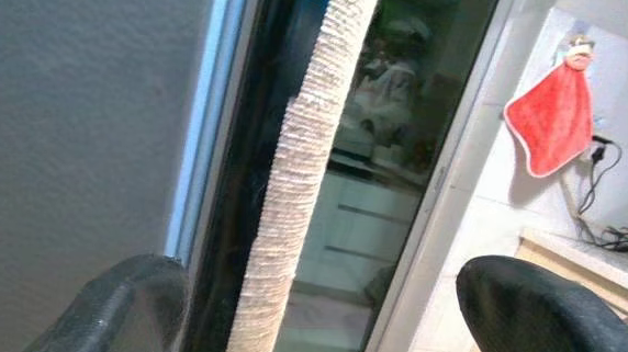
I'm about to grab the red cloth at (x=550, y=118). How wide is it? In reality, the red cloth at (x=550, y=118) is 193 millimeters wide.
Guess how far the red cloth at (x=550, y=118) is from the lens. In this image, the depth of the red cloth at (x=550, y=118) is roughly 1081 millimeters.
In this picture, how far from the camera is the beige cloth at (x=311, y=121)? Looking through the camera, the beige cloth at (x=311, y=121) is about 122 millimeters away.
